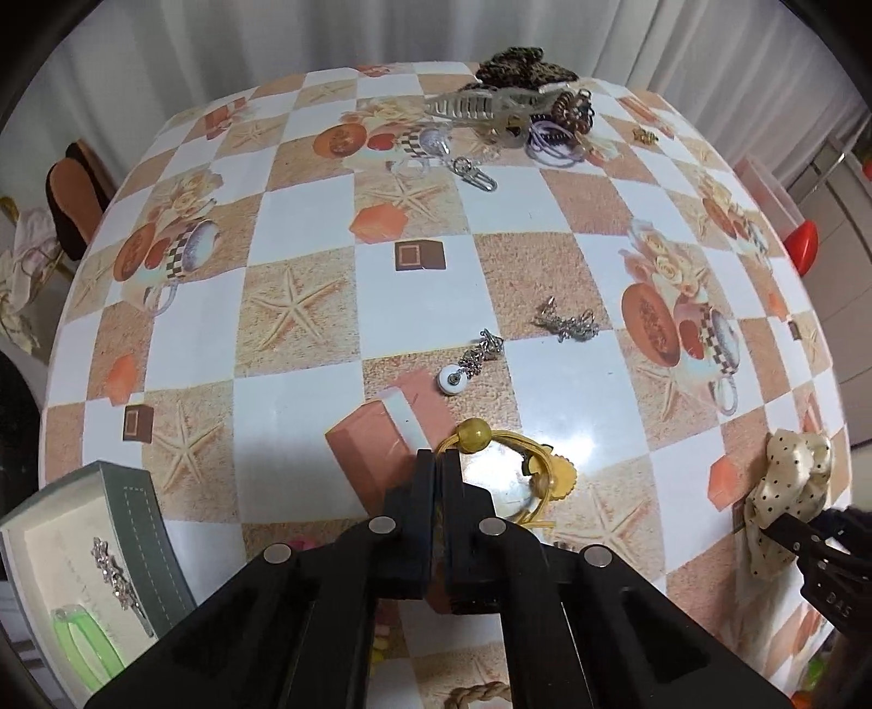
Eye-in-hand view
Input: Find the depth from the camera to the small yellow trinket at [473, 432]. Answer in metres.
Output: 0.133 metres
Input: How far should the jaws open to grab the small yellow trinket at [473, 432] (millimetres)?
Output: 14 millimetres
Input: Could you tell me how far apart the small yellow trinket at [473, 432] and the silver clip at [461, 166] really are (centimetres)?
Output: 17.4 centimetres
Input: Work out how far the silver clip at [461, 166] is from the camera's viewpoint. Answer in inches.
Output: 7.7 inches
